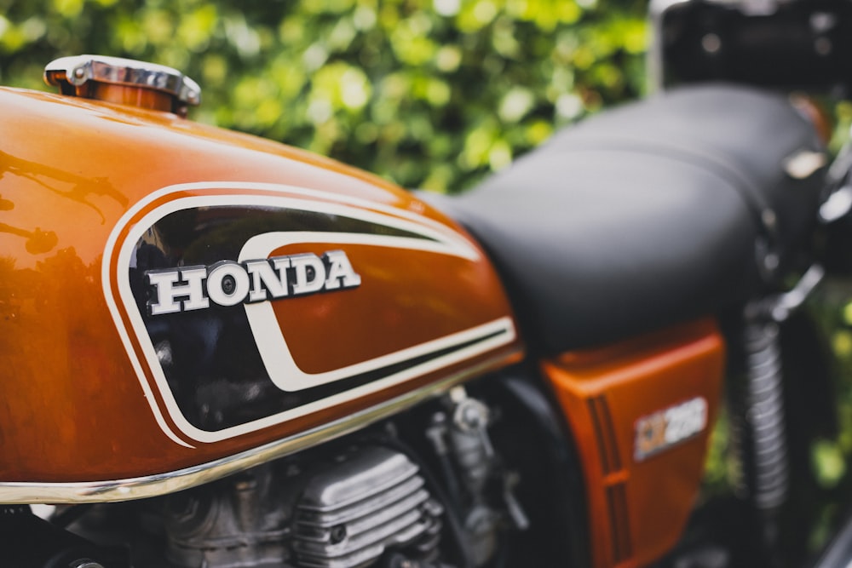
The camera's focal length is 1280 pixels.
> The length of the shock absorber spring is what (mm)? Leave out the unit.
187
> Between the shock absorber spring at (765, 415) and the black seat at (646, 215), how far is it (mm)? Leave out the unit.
302
